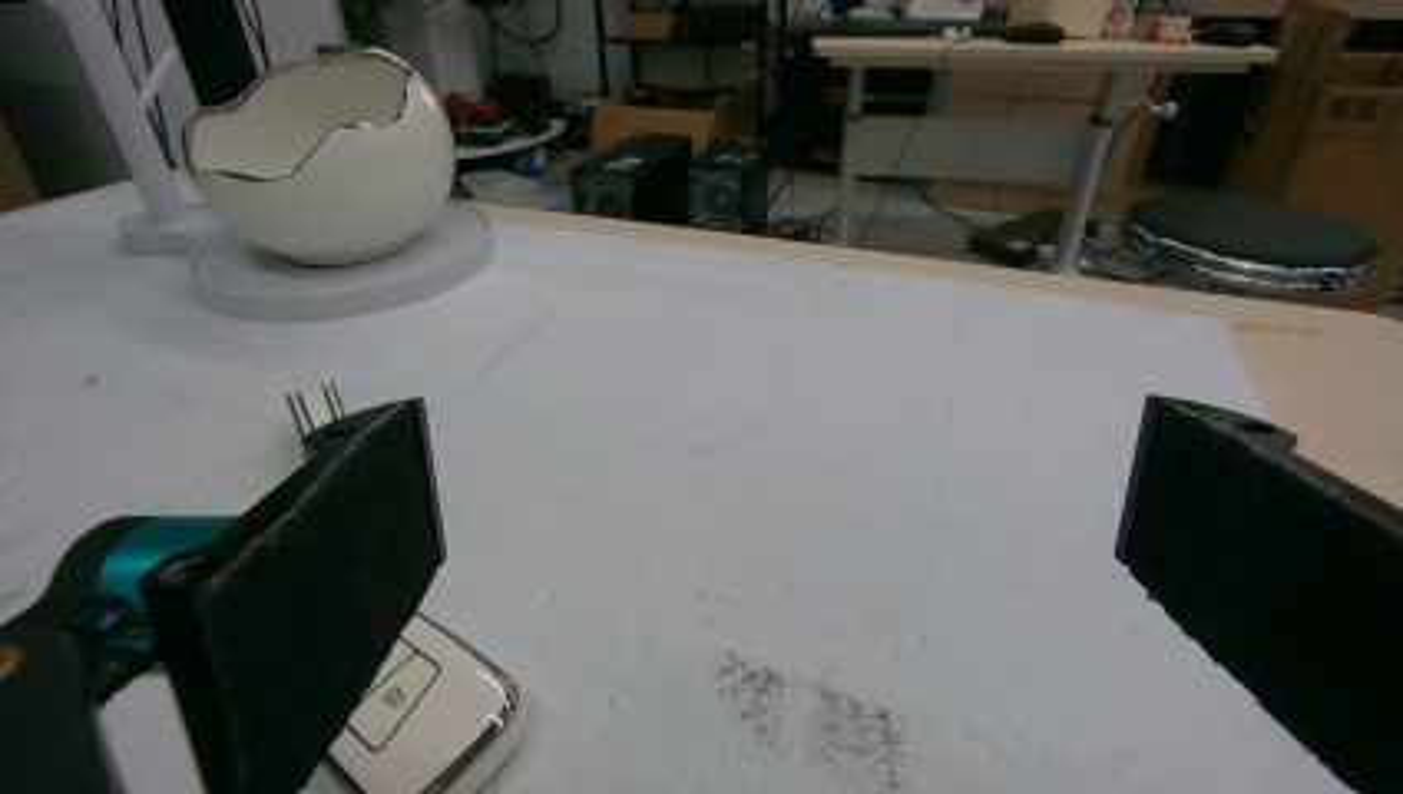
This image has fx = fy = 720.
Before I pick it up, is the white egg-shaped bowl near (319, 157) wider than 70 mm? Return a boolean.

true

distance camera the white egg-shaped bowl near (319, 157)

The white egg-shaped bowl near (319, 157) sits about 34.4 cm away.

